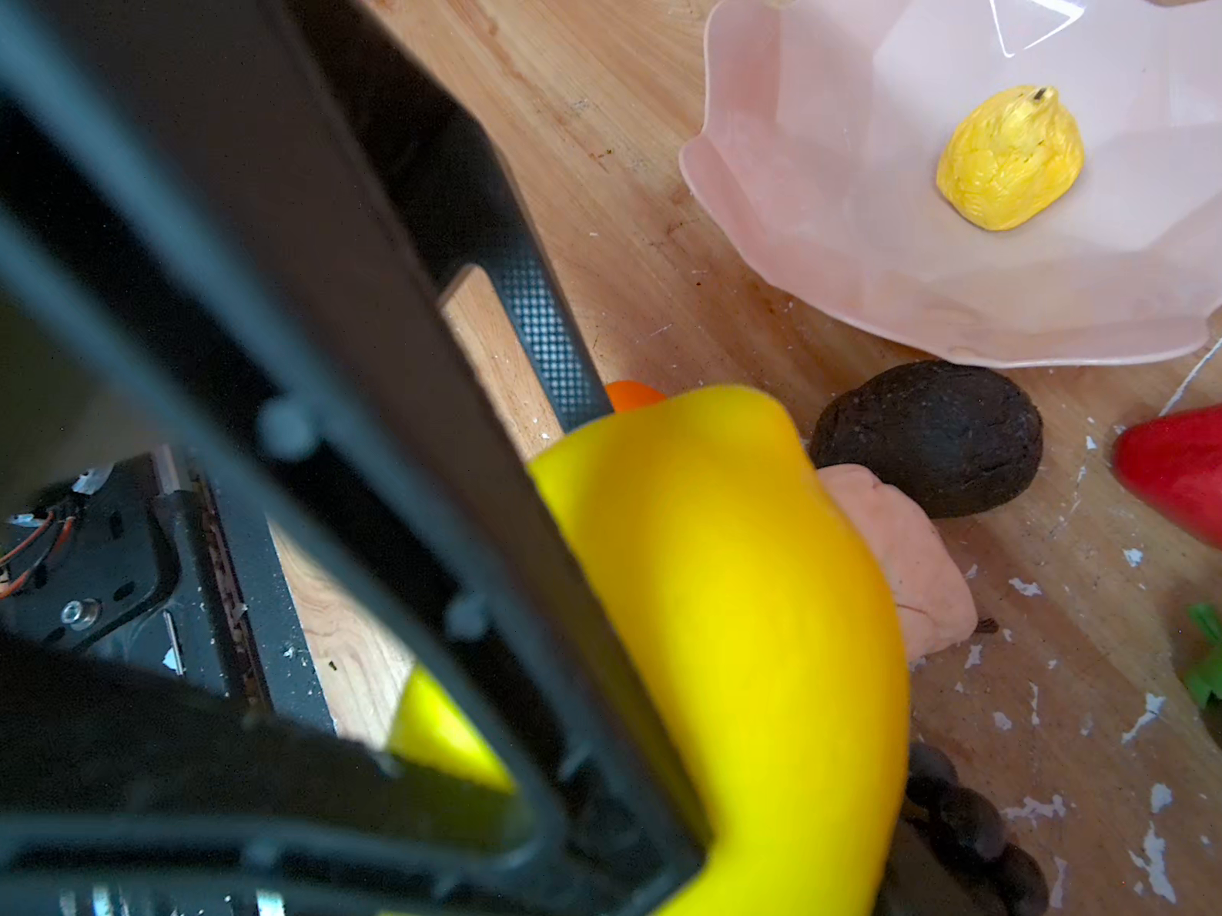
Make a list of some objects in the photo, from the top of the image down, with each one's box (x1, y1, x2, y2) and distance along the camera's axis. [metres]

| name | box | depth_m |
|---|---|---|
| small yellow clay fruit | [936, 85, 1084, 231] | 0.228 |
| dark brown avocado | [809, 360, 1043, 518] | 0.182 |

